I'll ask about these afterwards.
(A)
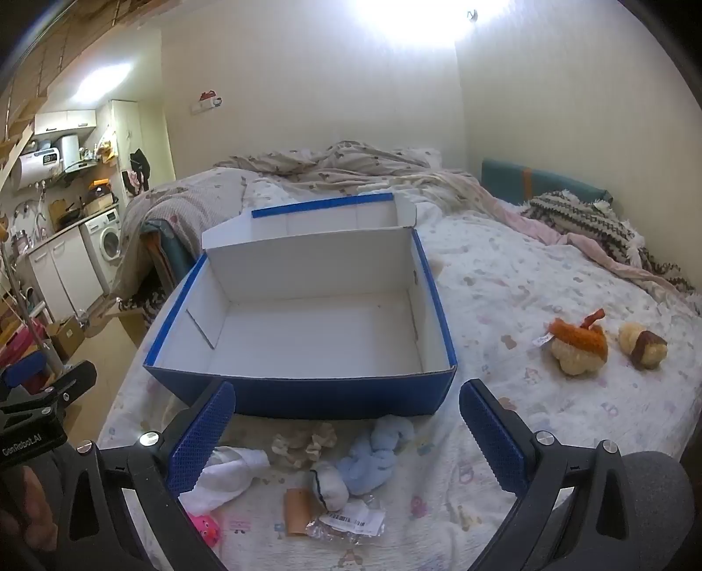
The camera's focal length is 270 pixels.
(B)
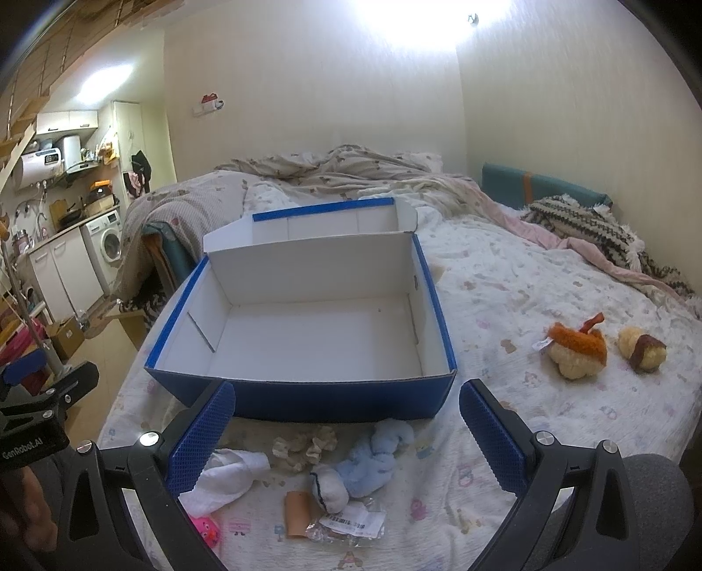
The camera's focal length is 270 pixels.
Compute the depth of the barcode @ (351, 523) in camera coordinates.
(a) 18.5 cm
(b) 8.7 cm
(a) 18.5 cm
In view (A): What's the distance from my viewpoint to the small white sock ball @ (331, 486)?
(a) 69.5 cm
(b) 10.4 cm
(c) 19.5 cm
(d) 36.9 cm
(c) 19.5 cm
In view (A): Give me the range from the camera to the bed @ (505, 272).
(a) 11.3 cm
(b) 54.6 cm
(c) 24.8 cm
(b) 54.6 cm
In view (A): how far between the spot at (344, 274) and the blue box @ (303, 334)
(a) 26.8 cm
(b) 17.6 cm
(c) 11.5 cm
(c) 11.5 cm
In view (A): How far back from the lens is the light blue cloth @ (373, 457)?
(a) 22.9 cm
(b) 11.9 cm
(a) 22.9 cm
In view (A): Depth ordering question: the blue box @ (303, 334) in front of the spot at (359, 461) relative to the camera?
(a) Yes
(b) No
(b) No
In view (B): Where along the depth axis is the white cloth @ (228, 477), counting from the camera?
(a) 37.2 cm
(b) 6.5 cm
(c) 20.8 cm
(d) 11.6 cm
(c) 20.8 cm
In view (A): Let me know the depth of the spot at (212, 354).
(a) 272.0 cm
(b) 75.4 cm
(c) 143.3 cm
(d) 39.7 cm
(d) 39.7 cm
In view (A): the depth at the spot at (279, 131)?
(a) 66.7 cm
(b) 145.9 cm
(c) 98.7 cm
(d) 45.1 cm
(b) 145.9 cm
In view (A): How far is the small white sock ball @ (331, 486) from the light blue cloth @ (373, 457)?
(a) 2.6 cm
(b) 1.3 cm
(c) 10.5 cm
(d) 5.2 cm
(d) 5.2 cm
